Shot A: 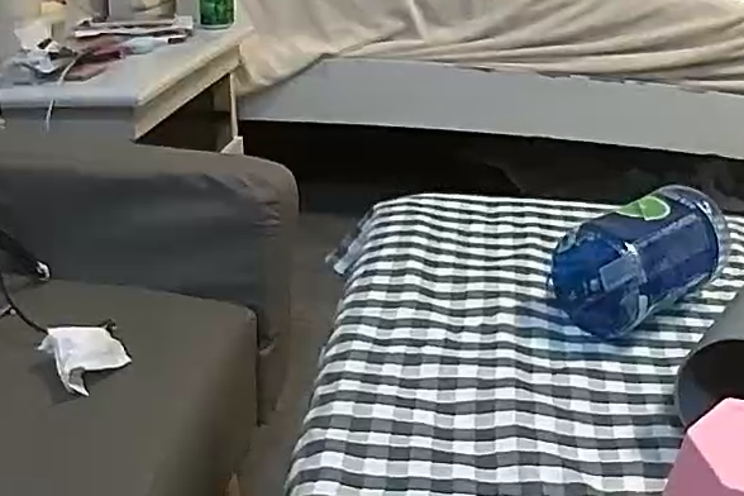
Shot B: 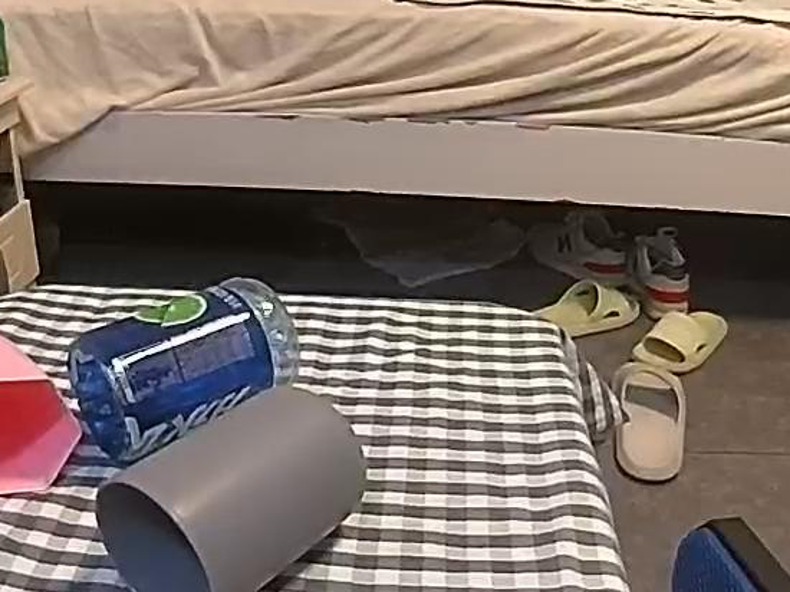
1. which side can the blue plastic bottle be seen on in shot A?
Right
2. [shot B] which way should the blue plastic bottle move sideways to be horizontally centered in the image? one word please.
Right
